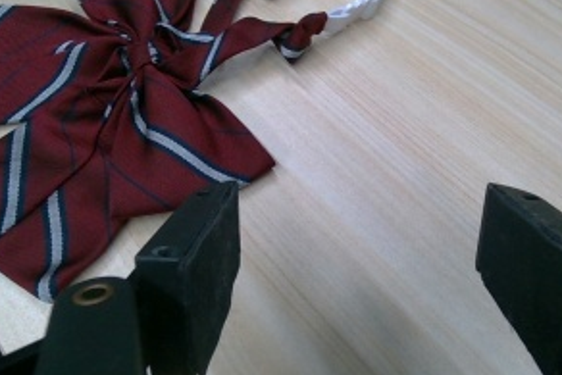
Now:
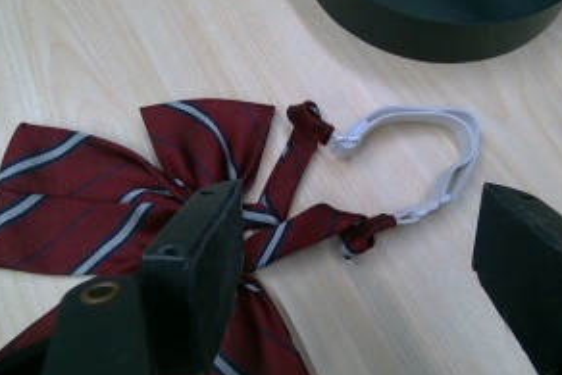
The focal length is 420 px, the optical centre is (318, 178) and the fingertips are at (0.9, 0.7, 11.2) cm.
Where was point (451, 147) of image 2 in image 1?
out of view
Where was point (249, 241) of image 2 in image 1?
[188, 54]
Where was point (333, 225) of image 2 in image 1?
[266, 34]
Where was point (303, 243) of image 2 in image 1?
[240, 48]
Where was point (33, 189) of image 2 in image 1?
out of view
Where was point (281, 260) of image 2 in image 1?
[222, 66]
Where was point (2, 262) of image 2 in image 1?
out of view
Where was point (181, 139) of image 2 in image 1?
out of view
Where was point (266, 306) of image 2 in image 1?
[215, 107]
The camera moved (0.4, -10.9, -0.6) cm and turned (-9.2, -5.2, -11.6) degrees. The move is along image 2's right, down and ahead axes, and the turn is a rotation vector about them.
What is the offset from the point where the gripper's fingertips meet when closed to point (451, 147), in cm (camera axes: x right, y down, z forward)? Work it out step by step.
Same point in image 1: out of view, so can't triangulate
Depth by eye ≈ 19.5 cm
Right of the camera = (x − centre x) × depth ÷ focal length = (451 − 318) × 19.5 ÷ 420 = 6.2 cm
Down from the camera = (y − centre y) × depth ÷ focal length = (147 − 178) × 19.5 ÷ 420 = -1.4 cm
From the fingertips = (right, down, depth) − fingertips = (6.2, -1.4, 19.5) − (0.9, 0.7, 11.2) = (5.3, -2.1, 8.3) cm
Between the fingers? no
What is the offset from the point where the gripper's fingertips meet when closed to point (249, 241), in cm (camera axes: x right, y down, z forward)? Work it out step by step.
Same point in image 1: (188, 54)
Lens distortion: small
With the camera's turn undone = (188, 54) rotated by (9.2, 5.2, 11.6) degrees = (257, -41)
Disparity in y = -41 − 241 = -282 px
Pixels from centre = -41 − 178 = -219 px
Depth = (focal length × move down − pixels from centre × move ahead) ÷ disparity = (420 × (-10.9) − (-219) × (-0.6)) ÷ (-282) = (-4578 − 131.4) ÷ (-282) = -4709.4 ÷ (-282) = 16.7 cm
Right of the camera = (x − centre x) × depth ÷ focal length = (249 − 318) × 16.7 ÷ 420 = -2.7 cm
Down from the camera = (y − centre y) × depth ÷ focal length = (241 − 178) × 16.7 ÷ 420 = 2.5 cm
From the fingertips = (right, down, depth) − fingertips = (-2.7, 2.5, 16.7) − (0.9, 0.7, 11.2) = (-3.6, 1.8, 5.5) cm
Between the fingers? no
